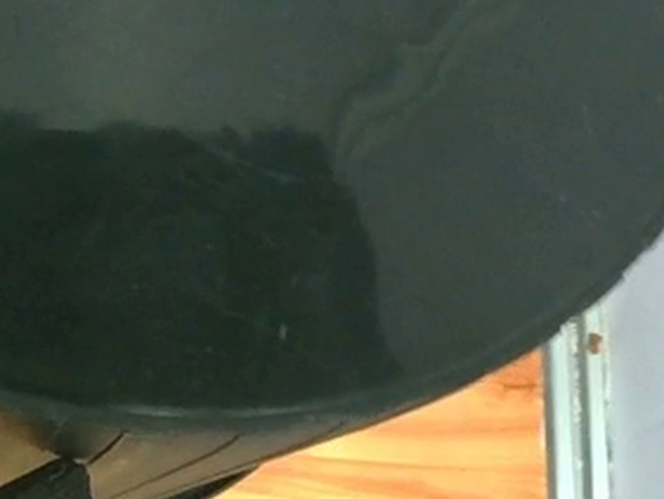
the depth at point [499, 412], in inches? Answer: around 17.1 inches
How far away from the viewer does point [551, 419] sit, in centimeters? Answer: around 45.9 centimeters
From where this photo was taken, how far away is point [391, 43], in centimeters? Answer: around 13.8 centimeters
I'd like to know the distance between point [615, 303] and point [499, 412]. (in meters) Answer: around 0.111 meters
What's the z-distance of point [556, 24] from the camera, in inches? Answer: around 5.7 inches
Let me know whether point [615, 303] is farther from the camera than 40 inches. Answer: no
